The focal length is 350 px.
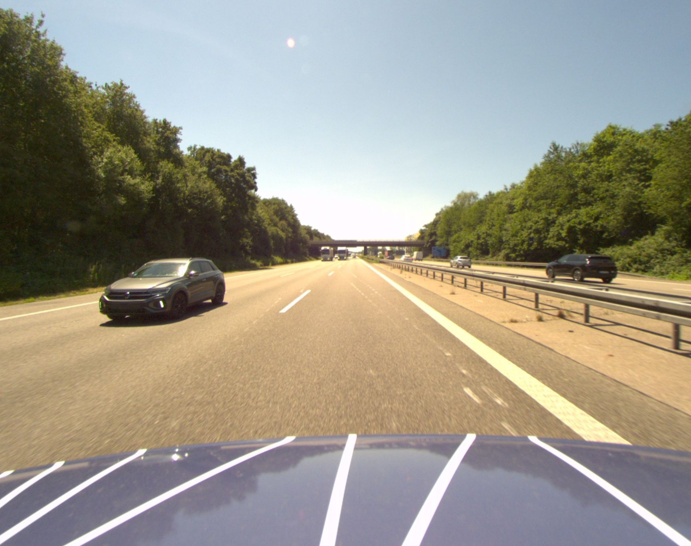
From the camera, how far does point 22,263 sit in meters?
19.0

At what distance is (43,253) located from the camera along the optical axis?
21638 mm

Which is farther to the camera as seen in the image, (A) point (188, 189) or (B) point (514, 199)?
(B) point (514, 199)

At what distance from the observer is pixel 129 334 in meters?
7.99

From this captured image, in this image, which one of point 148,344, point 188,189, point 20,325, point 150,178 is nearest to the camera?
point 148,344

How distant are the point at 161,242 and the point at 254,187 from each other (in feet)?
67.1

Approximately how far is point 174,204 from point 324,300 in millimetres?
26585

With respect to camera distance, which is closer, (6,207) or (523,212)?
(6,207)

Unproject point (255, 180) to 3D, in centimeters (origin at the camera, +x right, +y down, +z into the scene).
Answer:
(-1299, -1349, 5080)

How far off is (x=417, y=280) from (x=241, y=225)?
122ft

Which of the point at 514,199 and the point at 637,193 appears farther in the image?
the point at 514,199

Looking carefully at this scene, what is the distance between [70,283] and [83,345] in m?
14.5

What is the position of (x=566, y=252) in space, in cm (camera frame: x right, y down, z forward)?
(2824, -269, 4394)

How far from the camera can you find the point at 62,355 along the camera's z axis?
21.2ft

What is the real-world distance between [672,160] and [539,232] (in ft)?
62.2

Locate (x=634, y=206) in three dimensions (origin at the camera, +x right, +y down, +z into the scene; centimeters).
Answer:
(3043, -706, 3592)

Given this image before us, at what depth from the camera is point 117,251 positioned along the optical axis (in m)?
28.3

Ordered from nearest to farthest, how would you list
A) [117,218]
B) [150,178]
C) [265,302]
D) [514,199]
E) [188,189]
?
[265,302] < [117,218] < [150,178] < [188,189] < [514,199]

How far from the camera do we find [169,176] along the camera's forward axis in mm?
31842

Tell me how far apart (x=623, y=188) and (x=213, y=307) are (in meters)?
45.2

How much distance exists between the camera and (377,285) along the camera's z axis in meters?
17.7

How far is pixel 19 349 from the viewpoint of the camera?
6987 mm

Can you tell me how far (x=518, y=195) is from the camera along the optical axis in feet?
203
